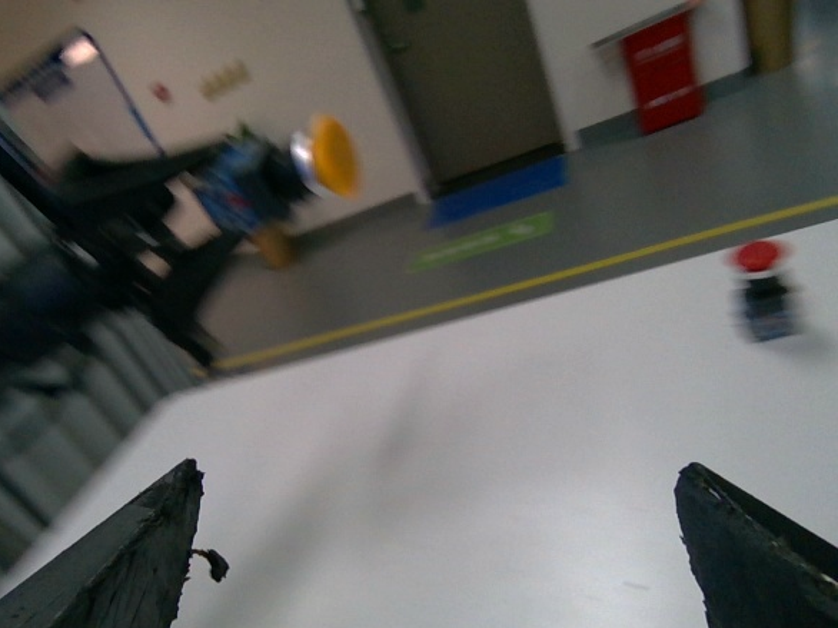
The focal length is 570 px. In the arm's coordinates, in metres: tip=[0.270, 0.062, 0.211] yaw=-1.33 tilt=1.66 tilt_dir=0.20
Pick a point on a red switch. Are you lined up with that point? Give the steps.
Red switch: at (765, 286)
Going straight down, the gripper lands: below the image
Gap right in the image ≈ 0.216 m
Gap up in the image ≈ 0.332 m
Image right, in the arm's axes = (cos(yaw), sin(yaw)) = (cos(-1.33), sin(-1.33)) = (0.238, -0.971)
Image up, in the arm's axes = (-sin(yaw), cos(yaw)) = (0.971, 0.238)
Move = gap right × image right + gap up × image up = 0.216 × (0.238, -0.971) + 0.332 × (0.971, 0.238) = (0.374, -0.131) m
Goal = tip + move = (0.270, 0.062) + (0.374, -0.131) = (0.644, -0.069) m
Distance to move = √(0.374² + (-0.131)²) = 0.396 m
Lined up (within 0.02 m)? 0.396 ≥ 0.02, so no
